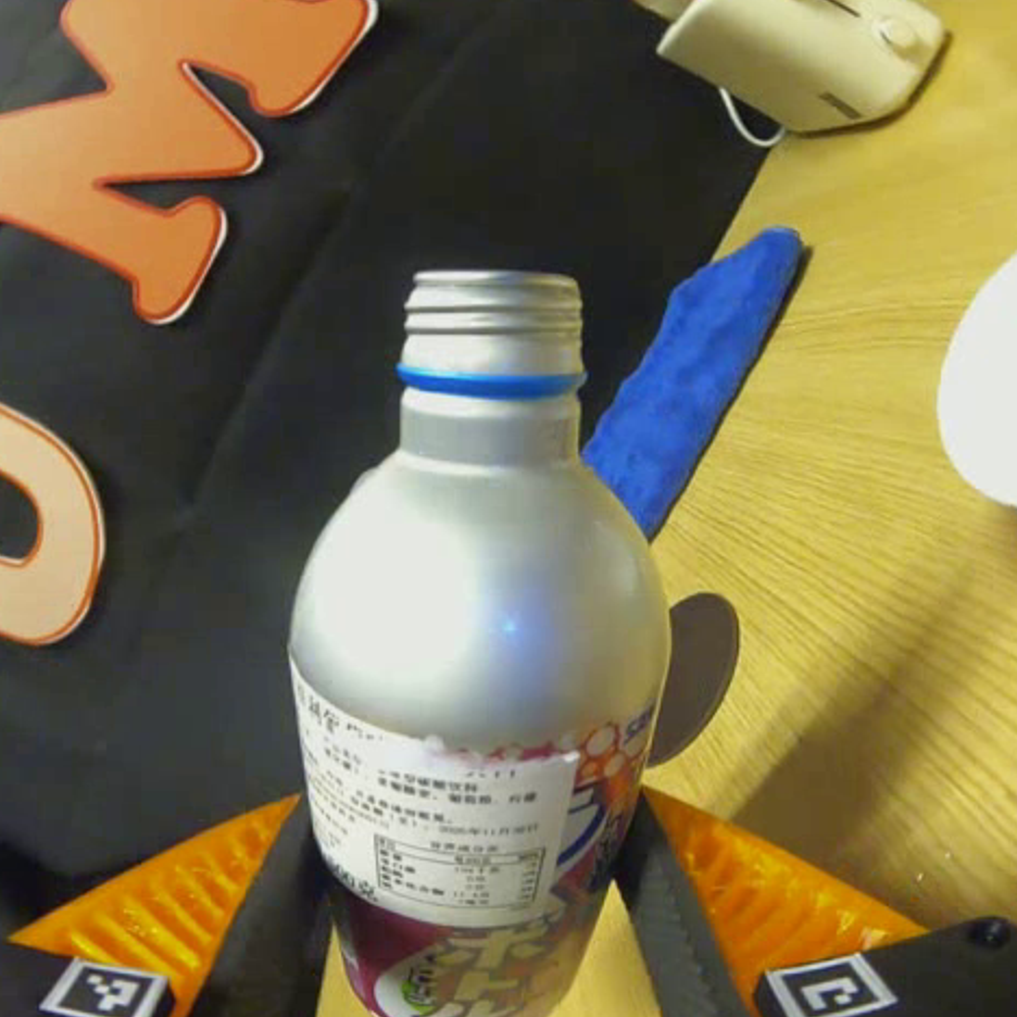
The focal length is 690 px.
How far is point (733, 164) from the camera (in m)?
0.49
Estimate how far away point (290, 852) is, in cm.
10.8
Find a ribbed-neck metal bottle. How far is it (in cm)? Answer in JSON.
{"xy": [479, 622], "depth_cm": 8.1}
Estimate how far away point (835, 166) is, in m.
0.35
